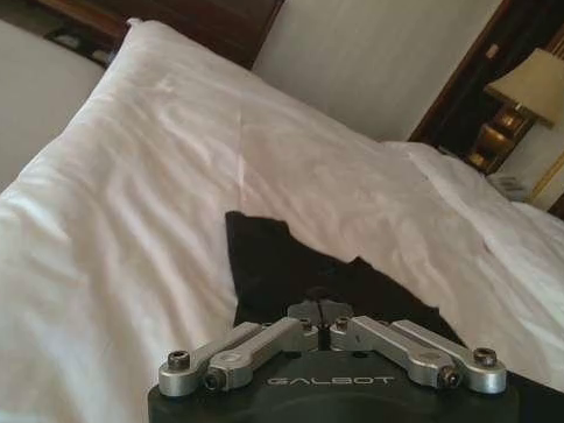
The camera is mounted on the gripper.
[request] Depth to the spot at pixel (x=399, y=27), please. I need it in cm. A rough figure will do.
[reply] 352 cm
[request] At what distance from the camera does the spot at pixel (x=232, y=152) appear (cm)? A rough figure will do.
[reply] 93 cm
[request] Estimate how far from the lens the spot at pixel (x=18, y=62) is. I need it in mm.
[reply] 1207 mm
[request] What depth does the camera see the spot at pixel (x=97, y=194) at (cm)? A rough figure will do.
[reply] 61 cm
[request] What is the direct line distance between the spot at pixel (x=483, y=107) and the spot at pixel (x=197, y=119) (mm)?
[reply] 3251 mm
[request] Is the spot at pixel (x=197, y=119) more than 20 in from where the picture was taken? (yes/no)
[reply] Yes
